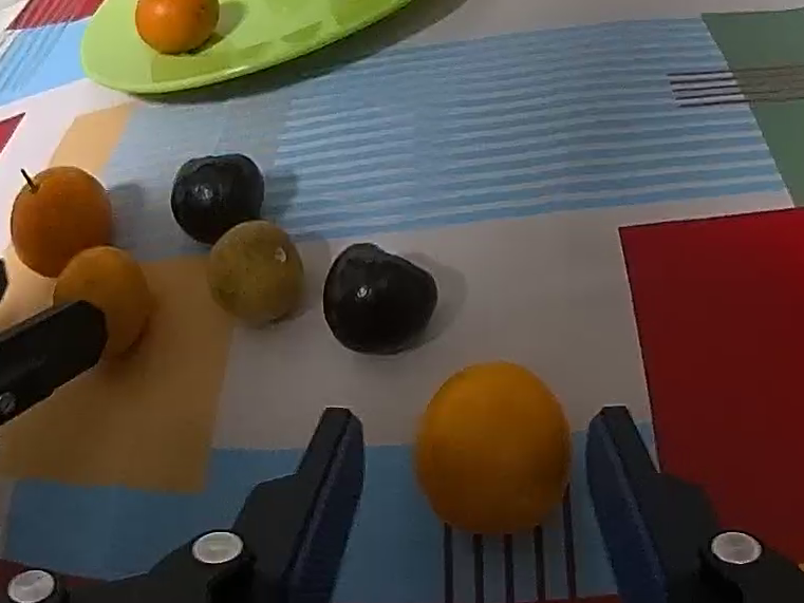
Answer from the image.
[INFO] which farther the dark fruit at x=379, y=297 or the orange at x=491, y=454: dark fruit
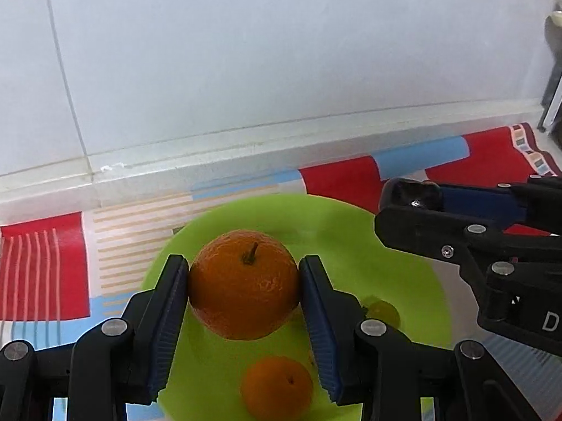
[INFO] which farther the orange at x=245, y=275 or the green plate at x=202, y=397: green plate
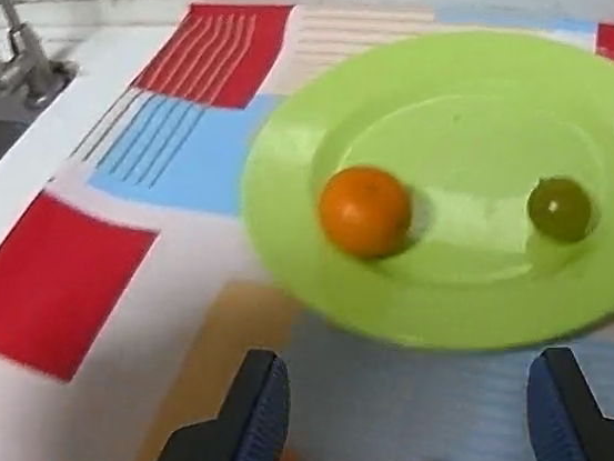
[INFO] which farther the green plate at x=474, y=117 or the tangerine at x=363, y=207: green plate
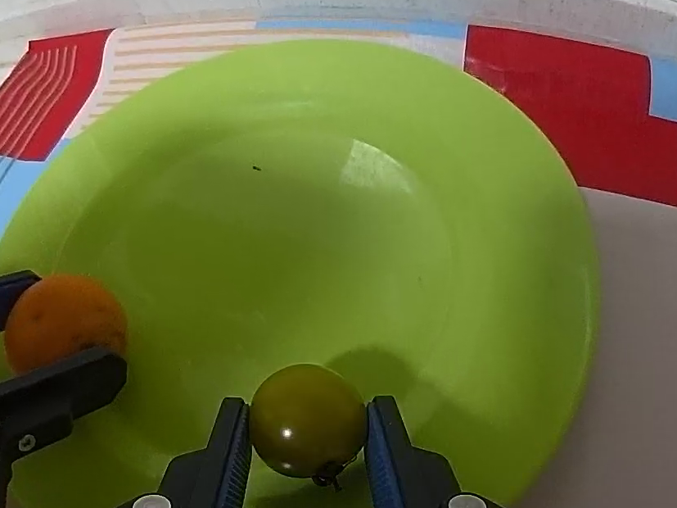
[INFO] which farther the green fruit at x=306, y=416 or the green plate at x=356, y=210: green plate
